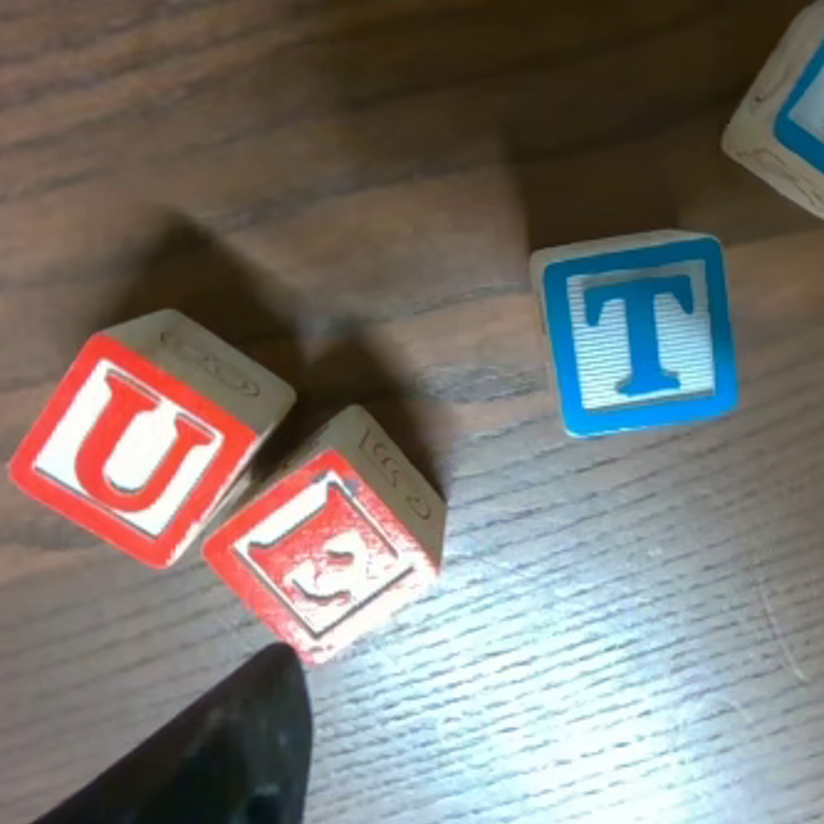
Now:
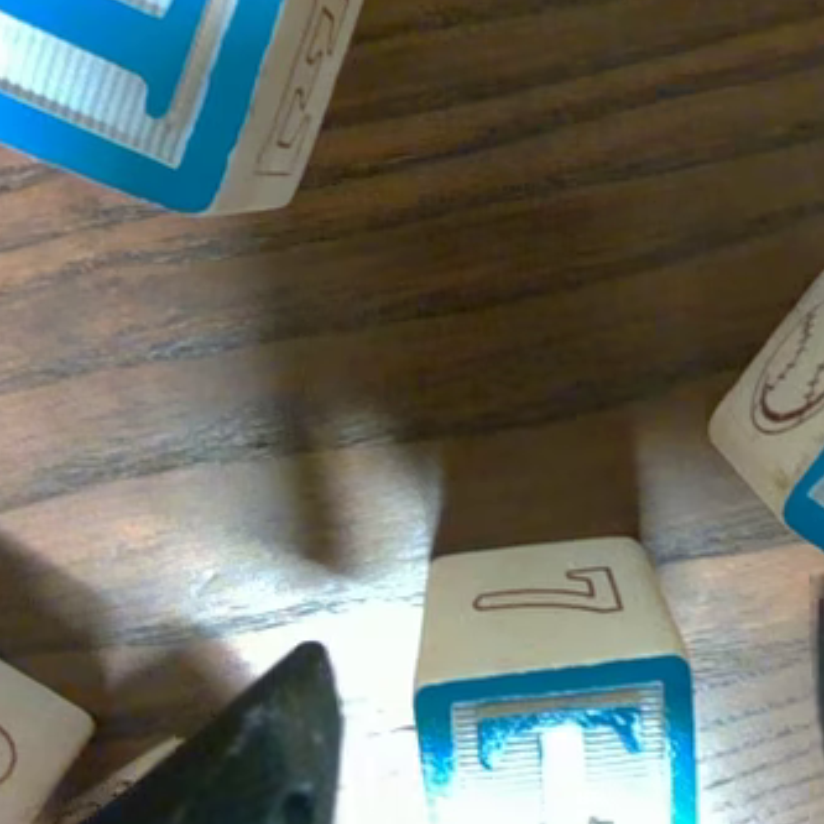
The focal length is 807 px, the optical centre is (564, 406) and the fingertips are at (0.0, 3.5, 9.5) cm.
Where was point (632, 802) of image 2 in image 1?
[688, 354]
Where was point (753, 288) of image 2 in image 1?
[747, 42]
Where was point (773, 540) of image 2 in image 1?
[774, 231]
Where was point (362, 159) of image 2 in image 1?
out of view
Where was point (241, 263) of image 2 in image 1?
[393, 37]
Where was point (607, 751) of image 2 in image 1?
[670, 310]
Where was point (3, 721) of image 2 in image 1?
[245, 373]
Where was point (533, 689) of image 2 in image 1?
[619, 265]
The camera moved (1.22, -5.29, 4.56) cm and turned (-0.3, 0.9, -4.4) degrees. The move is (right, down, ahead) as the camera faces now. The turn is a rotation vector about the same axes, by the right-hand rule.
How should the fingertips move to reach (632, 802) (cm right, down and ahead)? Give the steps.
Same point in image 1: (688, 354)
Lens distortion: small
With the camera's turn undone = (688, 354) rotated by (0.3, -0.9, 4.4) degrees = (679, 359)
Parallax in y = 359 - 802 = -443 px
Pixels from centre = 359 - 406 = -47 px
Depth = (focal length · move down - pixels from centre · move ahead) / parallax = (807 · (-5.29) - (-47) · 4.56) / (-443) = (-4269.03 - (-214.32)) / (-443) = -4054.71 / (-443) = 9.2 cm
Right of the camera = (x - centre x) · depth / focal length = (632 - 564) · 9.2 / 807 = 0.8 cm
Down from the camera = (y - centre y) · depth / focal length = (802 - 406) · 9.2 / 807 = 4.5 cm
From the fingertips = (right, down, depth) - fingertips = (0.8, 4.5, 9.2) - (0.0, 3.5, 9.5) = (0.8, 1.0, -0.3) cm
If I closed now, would that point be between the fingertips? yes
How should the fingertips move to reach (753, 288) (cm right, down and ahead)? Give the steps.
Same point in image 1: (747, 42)
Lens distortion: small
With the camera's turn undone = (747, 42) rotated by (0.3, -0.9, 4.4) degrees = (762, 53)
Parallax in y = 53 - 288 = -235 px
Pixels from centre = 53 - 406 = -353 px
Depth = (focal length · move down - pixels from centre · move ahead) / parallax = (807 · (-5.29) - (-353) · 4.56) / (-235) = (-4269.03 - (-1609.68)) / (-235) = -2659.35 / (-235) = 11.3 cm
Right of the camera = (x - centre x) · depth / focal length = (753 - 564) · 11.3 / 807 = 2.6 cm
Down from the camera = (y - centre y) · depth / focal length = (288 - 406) · 11.3 / 807 = -1.7 cm
From the fingertips = (right, down, depth) - fingertips = (2.6, -1.7, 11.3) - (0.0, 3.5, 9.5) = (2.6, -5.2, 1.8) cm
If I closed now, would that point be between the fingertips? no
